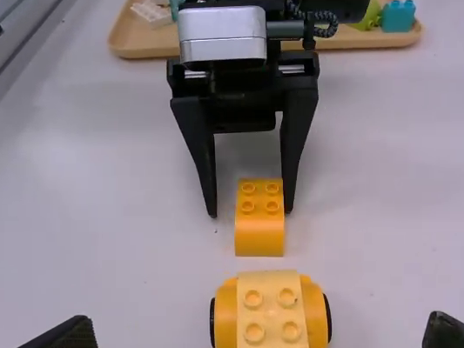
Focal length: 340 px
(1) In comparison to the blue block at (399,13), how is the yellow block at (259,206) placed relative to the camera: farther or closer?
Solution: closer
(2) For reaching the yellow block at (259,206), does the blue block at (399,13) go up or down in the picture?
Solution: down
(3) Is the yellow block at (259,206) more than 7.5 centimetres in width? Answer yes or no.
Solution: no
